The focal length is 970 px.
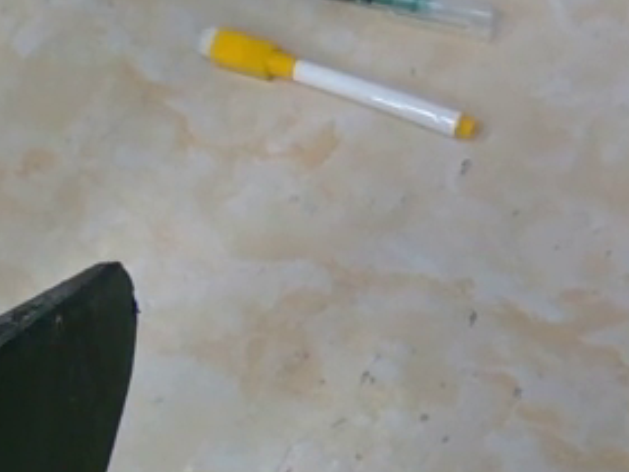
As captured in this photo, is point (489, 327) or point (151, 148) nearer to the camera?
point (489, 327)

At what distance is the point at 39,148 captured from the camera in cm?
39.7

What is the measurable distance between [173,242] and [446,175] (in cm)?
10.5

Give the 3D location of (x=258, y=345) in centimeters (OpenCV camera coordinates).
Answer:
(-1.9, 3.8, 35.4)

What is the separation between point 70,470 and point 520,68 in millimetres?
271

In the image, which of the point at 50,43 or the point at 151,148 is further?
the point at 50,43

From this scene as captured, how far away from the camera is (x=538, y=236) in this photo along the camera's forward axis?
0.34 metres

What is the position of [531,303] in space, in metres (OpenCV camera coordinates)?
(0.076, 0.023, 0.334)

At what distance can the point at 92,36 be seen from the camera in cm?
40.7

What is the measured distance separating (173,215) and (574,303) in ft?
0.50

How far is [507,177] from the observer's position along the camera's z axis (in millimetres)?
349

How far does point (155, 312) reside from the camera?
14.42 inches

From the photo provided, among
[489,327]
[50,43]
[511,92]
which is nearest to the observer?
[489,327]

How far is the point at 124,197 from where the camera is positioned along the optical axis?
0.38m

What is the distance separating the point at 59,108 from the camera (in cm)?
40.1

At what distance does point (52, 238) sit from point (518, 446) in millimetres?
191

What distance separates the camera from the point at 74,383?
0.13 m

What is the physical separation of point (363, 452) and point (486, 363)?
5.1 cm

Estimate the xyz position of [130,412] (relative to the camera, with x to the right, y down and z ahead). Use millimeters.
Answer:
(-63, 61, 358)

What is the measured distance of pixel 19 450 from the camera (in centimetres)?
11.4

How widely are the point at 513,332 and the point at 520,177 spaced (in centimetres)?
5.7

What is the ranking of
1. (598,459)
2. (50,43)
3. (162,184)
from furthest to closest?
(50,43)
(162,184)
(598,459)

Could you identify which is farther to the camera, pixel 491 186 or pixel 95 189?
pixel 95 189
